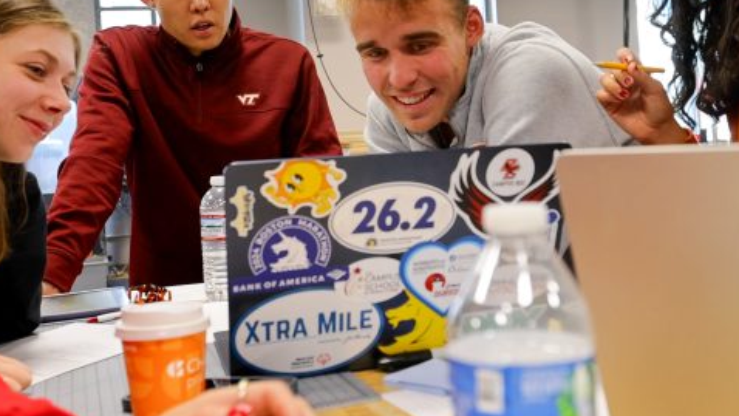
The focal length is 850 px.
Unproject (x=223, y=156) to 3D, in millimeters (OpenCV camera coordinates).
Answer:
(-392, -138, 2286)

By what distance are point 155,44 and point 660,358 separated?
1996 millimetres

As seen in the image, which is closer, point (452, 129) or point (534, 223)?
point (534, 223)

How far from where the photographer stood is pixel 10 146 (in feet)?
4.74

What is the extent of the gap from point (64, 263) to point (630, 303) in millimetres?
1533

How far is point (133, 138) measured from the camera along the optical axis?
2292mm

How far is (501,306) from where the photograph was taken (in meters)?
0.71

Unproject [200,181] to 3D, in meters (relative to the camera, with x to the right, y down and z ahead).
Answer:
(-0.46, -0.07, 2.32)

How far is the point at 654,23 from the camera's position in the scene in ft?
5.89

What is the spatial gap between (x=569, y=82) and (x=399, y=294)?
1.99 ft

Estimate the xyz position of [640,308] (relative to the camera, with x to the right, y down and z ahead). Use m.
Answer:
(0.19, 0.07, 0.59)

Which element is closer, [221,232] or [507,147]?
[507,147]

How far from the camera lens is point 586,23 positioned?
7.78m

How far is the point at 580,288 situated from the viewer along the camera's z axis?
0.62m

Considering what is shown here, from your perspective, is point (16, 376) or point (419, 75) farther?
point (419, 75)

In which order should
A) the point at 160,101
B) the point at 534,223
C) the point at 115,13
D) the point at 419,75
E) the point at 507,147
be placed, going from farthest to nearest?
1. the point at 115,13
2. the point at 160,101
3. the point at 419,75
4. the point at 507,147
5. the point at 534,223

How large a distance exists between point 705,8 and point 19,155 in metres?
1.29

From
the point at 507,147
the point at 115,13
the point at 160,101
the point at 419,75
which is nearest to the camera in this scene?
the point at 507,147

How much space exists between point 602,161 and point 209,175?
1.83 m

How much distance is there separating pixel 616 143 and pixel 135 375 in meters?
1.04

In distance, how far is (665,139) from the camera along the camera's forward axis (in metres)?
1.57

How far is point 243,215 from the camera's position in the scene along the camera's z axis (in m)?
1.03

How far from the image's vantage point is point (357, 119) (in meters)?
7.19
